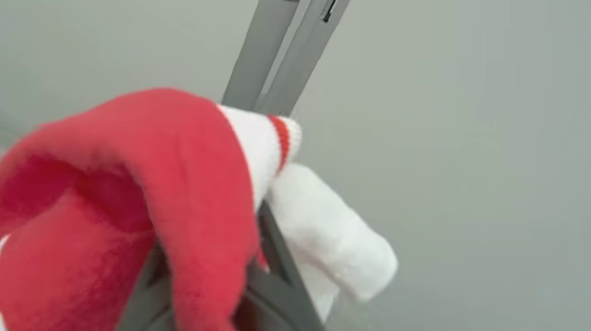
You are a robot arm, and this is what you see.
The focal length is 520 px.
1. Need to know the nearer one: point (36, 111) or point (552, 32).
point (552, 32)
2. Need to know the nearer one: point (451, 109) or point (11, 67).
point (451, 109)
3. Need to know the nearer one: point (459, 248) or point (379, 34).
point (379, 34)
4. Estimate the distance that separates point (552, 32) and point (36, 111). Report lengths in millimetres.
595 mm
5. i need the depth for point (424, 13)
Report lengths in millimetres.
483 mm
